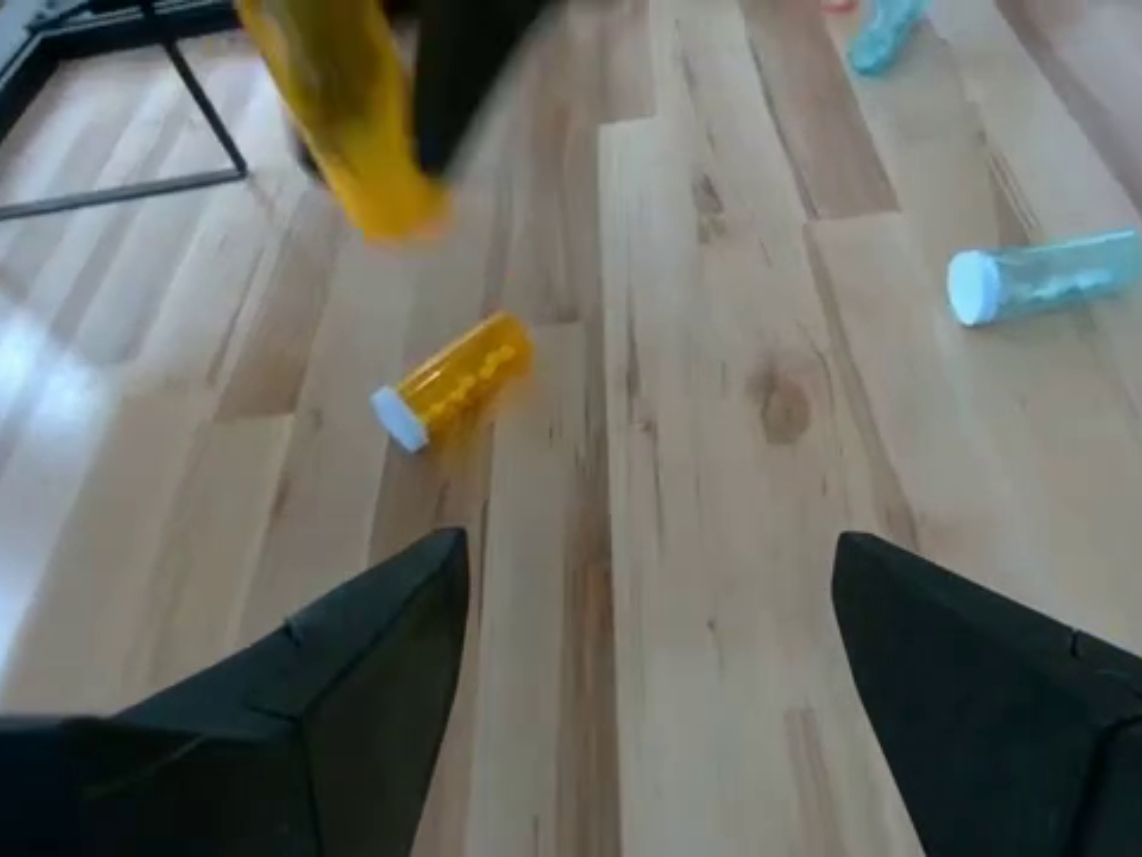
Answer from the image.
[request] To pick up the orange bottle at 462,377, how wide is it across? A rough figure will do. Tell me briefly.
[reply] Roughly 1 inch.
[request] Distance of the orange bottle at 462,377 from the lens? A rough figure will do. Answer in a sentence.
[reply] It's 12 inches away.
[request] The orange bottle at 462,377 — real length? A rough figure will do. Tell me briefly.
[reply] Somewhere around 3 inches.
[request] What's the distance to the white ribbed cap at 969,272 from the camera position? A rough figure will do. Tell me briefly.
[reply] Somewhere near 11 inches.
